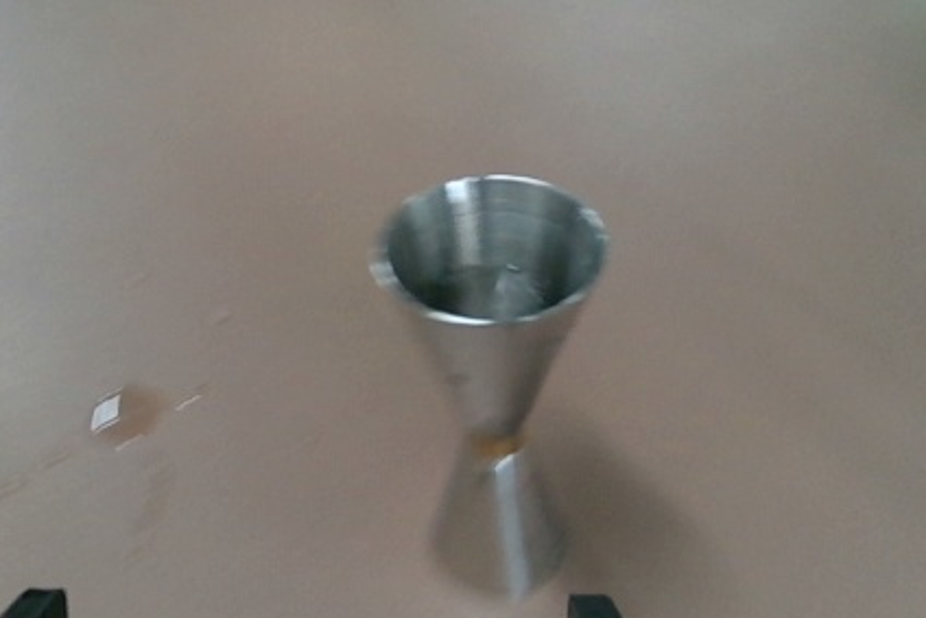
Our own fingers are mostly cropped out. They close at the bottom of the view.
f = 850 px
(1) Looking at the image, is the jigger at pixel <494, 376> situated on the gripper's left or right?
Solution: Right.
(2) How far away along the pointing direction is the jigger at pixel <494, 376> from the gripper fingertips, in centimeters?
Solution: 5.4 centimeters.
